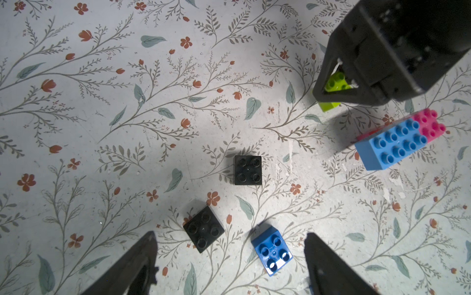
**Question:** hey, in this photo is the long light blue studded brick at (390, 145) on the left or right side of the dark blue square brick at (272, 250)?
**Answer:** right

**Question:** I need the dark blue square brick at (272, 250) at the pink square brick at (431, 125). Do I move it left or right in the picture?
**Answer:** right

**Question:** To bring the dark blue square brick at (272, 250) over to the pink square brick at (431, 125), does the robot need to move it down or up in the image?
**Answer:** up

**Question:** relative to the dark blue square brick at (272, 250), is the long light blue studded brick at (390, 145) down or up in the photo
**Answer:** up

